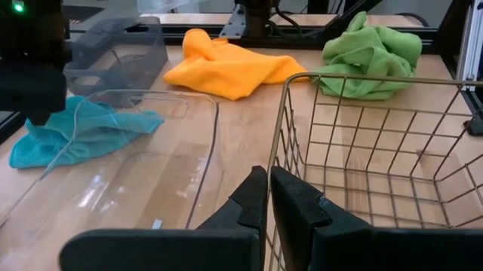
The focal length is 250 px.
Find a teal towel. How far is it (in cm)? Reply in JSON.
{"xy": [109, 128], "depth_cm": 34.7}
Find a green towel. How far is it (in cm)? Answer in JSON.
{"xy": [373, 51], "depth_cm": 35.1}
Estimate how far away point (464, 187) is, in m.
0.285
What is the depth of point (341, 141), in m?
0.347
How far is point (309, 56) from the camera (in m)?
0.504
